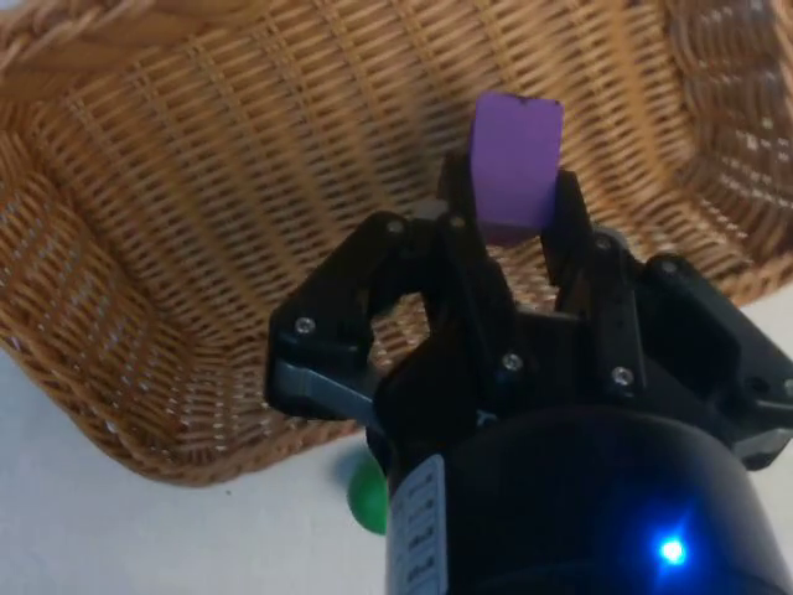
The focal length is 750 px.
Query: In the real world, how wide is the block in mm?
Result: I'd estimate 25 mm.
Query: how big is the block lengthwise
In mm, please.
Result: My estimate is 43 mm.
